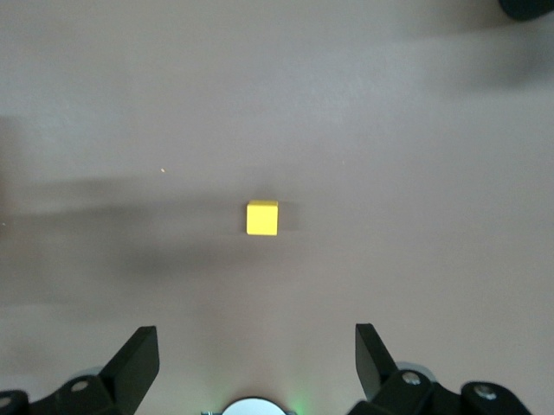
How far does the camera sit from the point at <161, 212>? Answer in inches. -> I'd estimate 23.3 in.
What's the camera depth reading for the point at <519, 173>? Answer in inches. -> Close to 22.1 in.
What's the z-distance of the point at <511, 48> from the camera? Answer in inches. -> Around 20.5 in.
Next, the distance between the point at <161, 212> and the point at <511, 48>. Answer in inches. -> roughly 24.8 in
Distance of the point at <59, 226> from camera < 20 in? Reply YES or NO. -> NO
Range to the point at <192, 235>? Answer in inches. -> I'd estimate 23.6 in.
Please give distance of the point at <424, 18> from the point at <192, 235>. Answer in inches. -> They're about 20.4 in apart.
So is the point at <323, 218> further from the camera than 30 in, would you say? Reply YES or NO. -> NO
